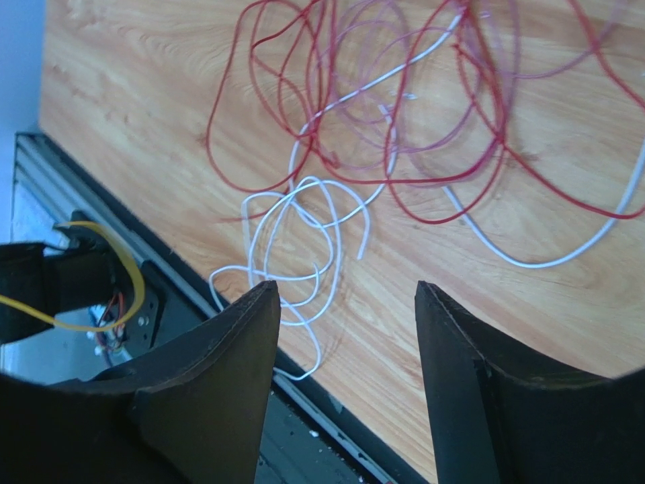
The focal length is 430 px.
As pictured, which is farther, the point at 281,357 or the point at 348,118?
the point at 281,357

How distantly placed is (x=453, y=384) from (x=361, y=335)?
20.6 centimetres

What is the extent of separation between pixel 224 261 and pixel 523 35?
0.279m

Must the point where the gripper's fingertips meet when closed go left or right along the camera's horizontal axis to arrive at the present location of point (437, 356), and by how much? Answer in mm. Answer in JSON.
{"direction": "right", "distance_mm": 21}

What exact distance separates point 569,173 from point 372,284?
0.133m

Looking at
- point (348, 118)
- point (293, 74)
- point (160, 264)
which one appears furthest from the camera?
point (160, 264)

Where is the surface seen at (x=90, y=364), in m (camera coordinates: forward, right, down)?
(0.567, -0.295, 0.156)

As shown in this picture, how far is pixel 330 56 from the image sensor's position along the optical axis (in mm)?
282

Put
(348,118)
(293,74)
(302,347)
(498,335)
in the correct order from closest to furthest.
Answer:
(498,335)
(348,118)
(293,74)
(302,347)

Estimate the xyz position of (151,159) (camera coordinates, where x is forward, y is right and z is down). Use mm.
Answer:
(434, -167, -81)

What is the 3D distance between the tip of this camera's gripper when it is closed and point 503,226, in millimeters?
119

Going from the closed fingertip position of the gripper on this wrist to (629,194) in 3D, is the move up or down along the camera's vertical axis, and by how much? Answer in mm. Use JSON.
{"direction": "up", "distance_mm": 38}

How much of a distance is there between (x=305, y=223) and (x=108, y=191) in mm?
299

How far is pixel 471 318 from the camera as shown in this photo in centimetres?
10.4

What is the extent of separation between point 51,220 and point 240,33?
0.427 metres

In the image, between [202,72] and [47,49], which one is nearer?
[202,72]

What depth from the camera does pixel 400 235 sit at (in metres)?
0.265

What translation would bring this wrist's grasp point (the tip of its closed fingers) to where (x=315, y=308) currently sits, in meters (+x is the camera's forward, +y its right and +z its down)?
(0.169, -0.013, 0.032)

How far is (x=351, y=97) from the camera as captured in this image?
0.904ft

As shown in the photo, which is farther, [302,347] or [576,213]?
[302,347]

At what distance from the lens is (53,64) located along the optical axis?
1.800 feet

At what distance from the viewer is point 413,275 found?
26.3cm

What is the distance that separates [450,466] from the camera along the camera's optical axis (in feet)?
0.312

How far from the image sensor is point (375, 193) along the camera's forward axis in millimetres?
272

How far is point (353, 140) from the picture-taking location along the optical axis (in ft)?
0.913

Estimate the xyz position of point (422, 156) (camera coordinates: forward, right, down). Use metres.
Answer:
(0.249, 0.058, -0.050)

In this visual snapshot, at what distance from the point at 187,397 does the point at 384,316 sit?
0.729ft
